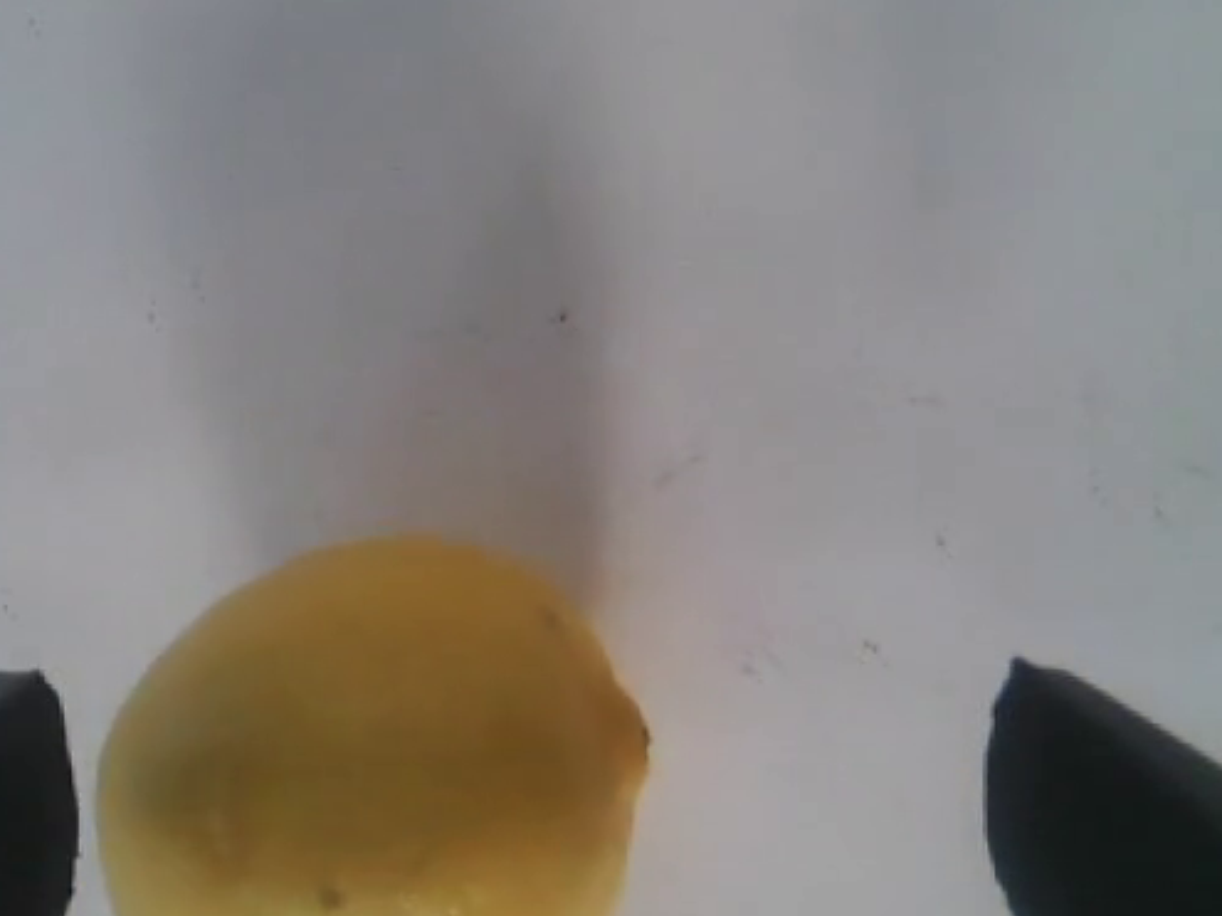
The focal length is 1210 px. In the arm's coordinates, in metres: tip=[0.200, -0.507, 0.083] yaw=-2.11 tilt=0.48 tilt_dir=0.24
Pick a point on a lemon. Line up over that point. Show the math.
Lemon: pixel (369, 796)
Spot straight below the gripper: (556, 737)
Gap right in the image ≈ -0.015 m
Gap up in the image ≈ -0.004 m
Image right, in the arm's axes = (cos(yaw), sin(yaw)) = (cos(-2.11), sin(-2.11)) = (-0.513, -0.858)
Image up, in the arm's axes = (-sin(yaw), cos(yaw)) = (0.858, -0.513)
Move = gap right × image right + gap up × image up = -0.015 × (-0.513, -0.858) + (-0.004) × (0.858, -0.513) = (0.004, 0.015) m
New position = tip + move = (0.200, -0.507) + (0.004, 0.015) = (0.204, -0.492) m
Distance to move = √(0.004² + 0.015²) = 0.016 m
Lined up to begin with (within 0.02 m)? 0.016 < 0.02, so yes
